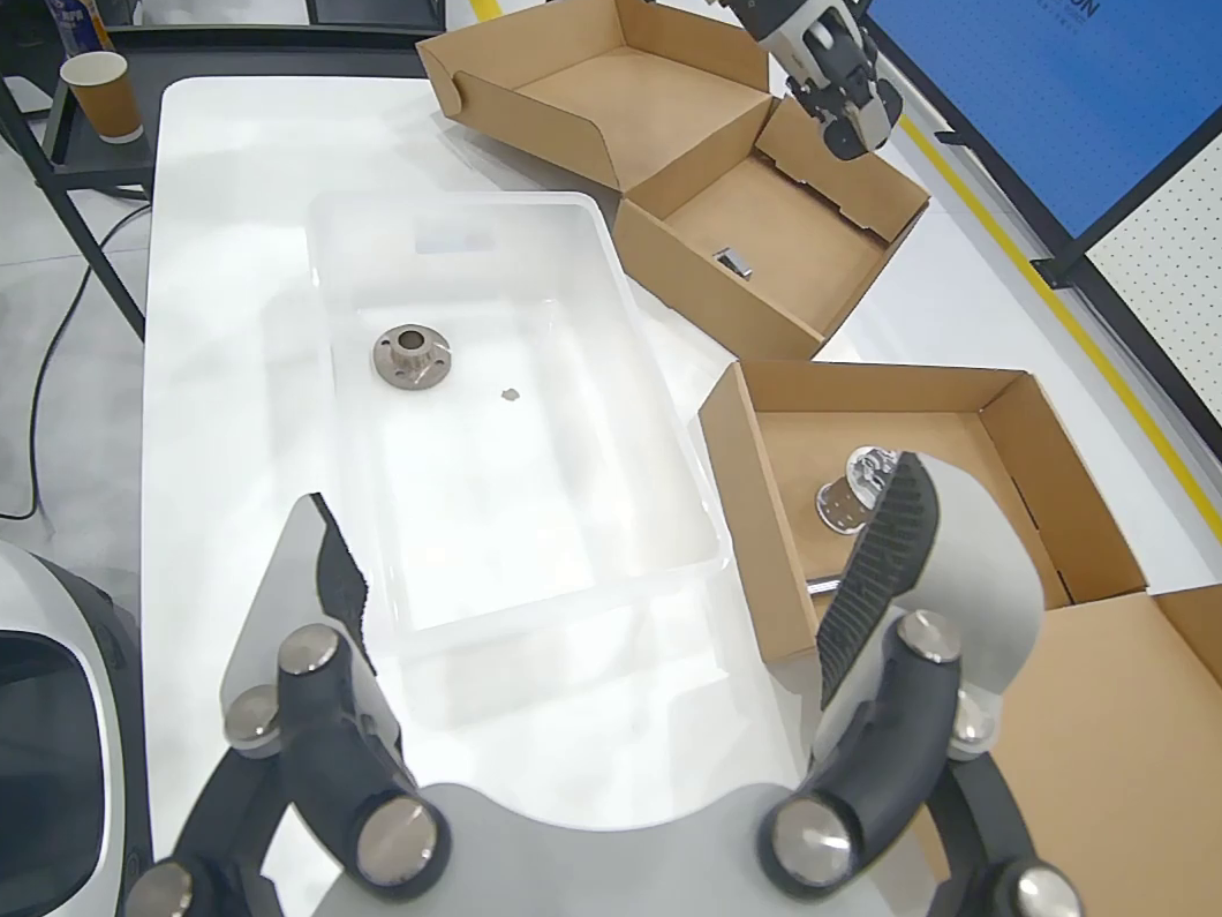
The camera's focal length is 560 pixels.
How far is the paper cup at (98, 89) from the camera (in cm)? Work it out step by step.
True size ≈ 11.7 cm
Edge pixels: (89, 52), (112, 142)
Size in pixels = √((112 − 89)² + (142 − 52)²) = 93 px
Depth = focal length × true size / size in pixels = 560 × 11.7 / 93 = 70.5 cm
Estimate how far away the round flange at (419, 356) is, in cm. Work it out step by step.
True size ≈ 5.3 cm
Edge pixels: (372, 356), (451, 356)
Size in pixels = 451 − 372 = 79 px
Depth = focal length × true size / size in pixels = 560 × 5.3 / 79 = 37.6 cm
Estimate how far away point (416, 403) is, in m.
0.39
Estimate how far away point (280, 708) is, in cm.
7.2
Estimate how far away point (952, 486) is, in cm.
8.8
